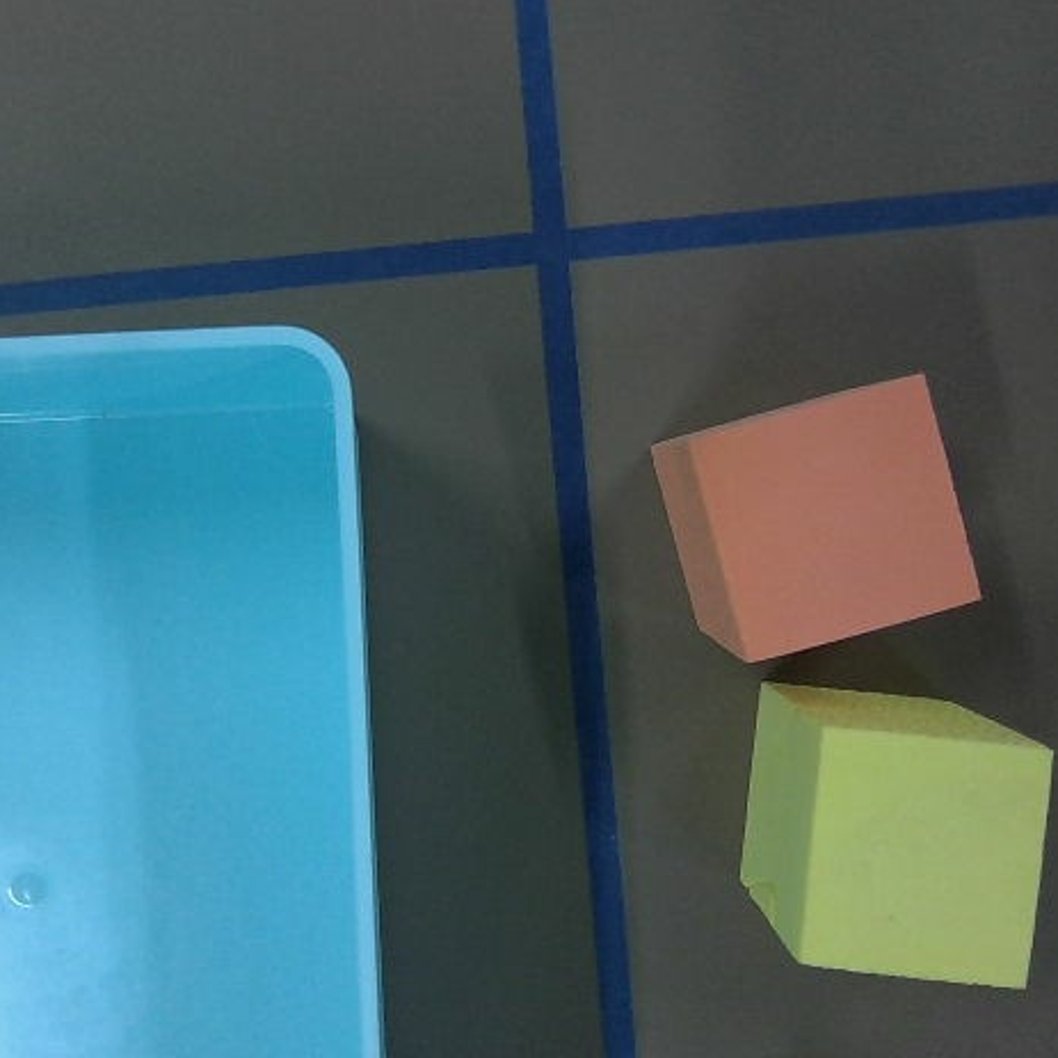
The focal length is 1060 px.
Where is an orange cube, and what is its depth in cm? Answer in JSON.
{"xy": [814, 515], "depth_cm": 27.2}
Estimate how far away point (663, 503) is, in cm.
33.1
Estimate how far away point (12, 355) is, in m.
0.242
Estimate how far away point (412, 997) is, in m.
0.341
